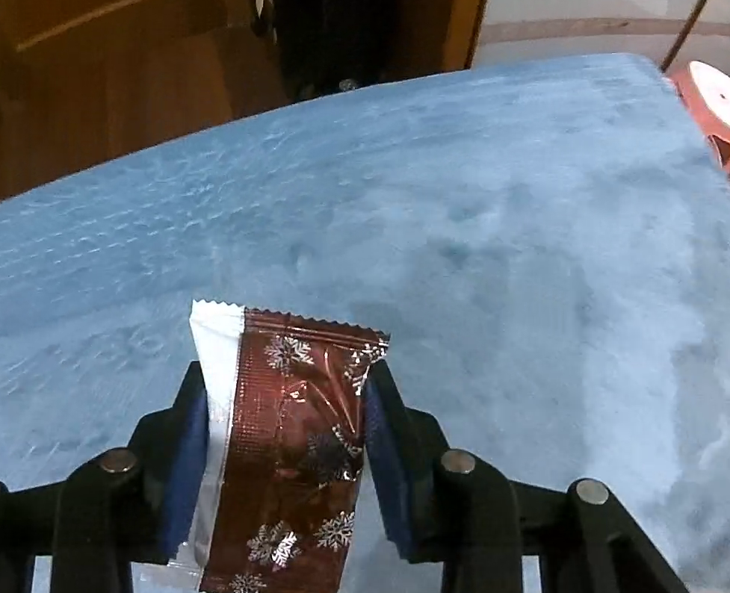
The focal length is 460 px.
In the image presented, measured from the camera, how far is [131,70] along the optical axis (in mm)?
1124

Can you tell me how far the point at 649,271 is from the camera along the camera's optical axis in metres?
0.278

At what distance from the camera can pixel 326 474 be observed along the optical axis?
0.349 feet

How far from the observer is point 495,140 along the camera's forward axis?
0.301 m

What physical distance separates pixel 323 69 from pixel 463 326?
92.7 centimetres

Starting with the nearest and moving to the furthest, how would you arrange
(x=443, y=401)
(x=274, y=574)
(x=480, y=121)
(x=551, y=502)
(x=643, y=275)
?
1. (x=551, y=502)
2. (x=274, y=574)
3. (x=443, y=401)
4. (x=643, y=275)
5. (x=480, y=121)

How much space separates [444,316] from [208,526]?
0.622 feet

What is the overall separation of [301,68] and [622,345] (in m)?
0.964

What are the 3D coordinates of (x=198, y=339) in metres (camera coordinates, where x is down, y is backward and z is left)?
(0.011, -0.109, 0.041)

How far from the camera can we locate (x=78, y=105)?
42.63 inches

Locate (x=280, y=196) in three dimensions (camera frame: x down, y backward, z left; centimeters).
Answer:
(-6.3, -28.2, 5.3)

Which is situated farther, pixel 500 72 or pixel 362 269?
pixel 500 72

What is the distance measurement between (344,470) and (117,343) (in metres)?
0.203

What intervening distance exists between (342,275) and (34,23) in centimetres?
132.2

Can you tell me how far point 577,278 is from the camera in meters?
0.274

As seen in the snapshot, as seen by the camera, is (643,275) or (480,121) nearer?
(643,275)

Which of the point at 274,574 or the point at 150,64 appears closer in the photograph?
the point at 274,574

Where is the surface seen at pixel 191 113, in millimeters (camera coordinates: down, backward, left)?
(-484, -1084, 448)

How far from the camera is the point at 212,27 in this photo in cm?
117.2

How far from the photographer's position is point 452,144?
0.298 m

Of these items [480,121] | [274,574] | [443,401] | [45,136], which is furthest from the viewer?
[45,136]

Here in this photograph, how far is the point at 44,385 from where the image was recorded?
0.238 m

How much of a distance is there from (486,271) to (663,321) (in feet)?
0.456
